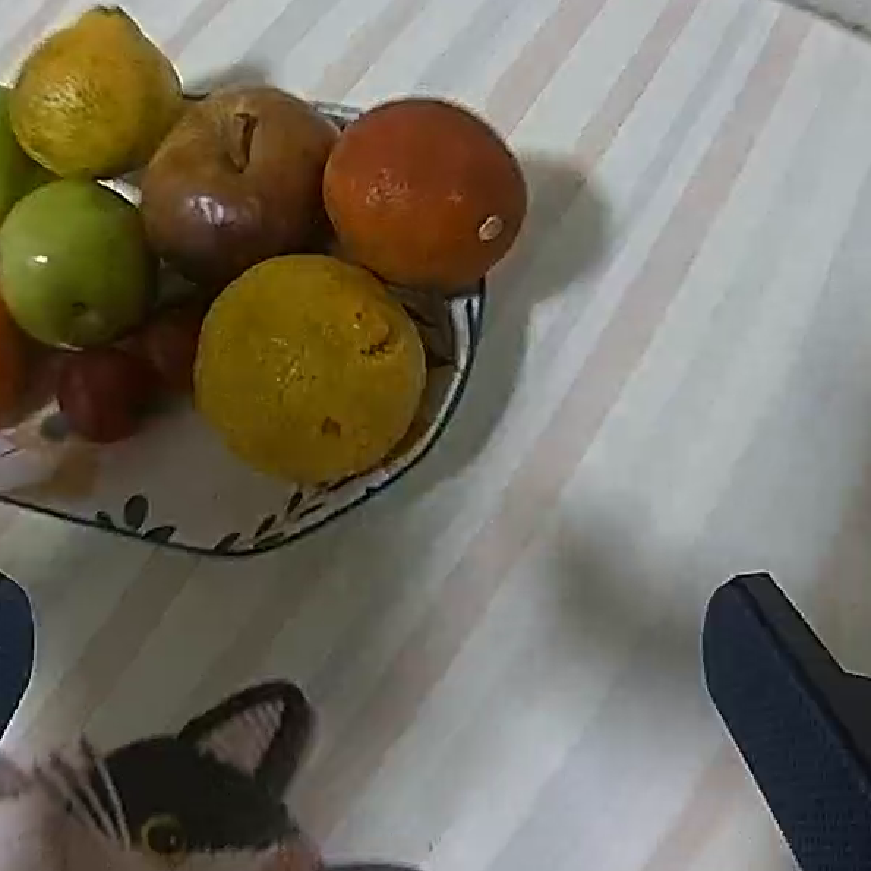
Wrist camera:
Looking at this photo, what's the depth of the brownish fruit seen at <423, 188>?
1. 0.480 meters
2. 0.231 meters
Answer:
2
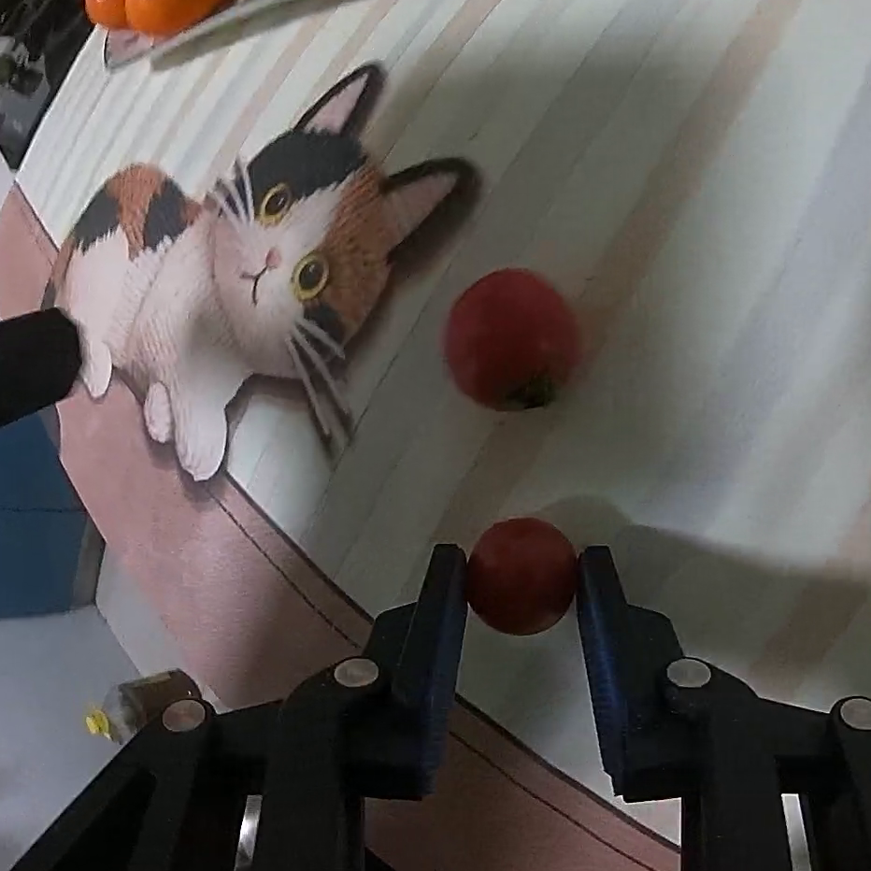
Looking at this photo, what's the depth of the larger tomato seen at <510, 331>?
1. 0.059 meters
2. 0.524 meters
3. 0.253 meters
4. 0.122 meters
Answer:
4
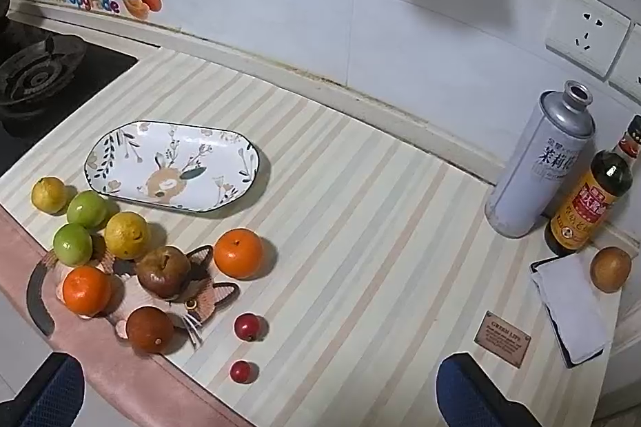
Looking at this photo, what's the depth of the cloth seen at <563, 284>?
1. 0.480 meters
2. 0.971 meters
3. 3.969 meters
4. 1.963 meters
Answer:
1
